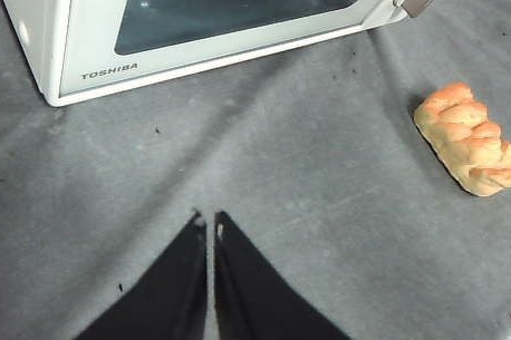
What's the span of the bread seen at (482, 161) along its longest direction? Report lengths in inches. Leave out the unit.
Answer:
3.9
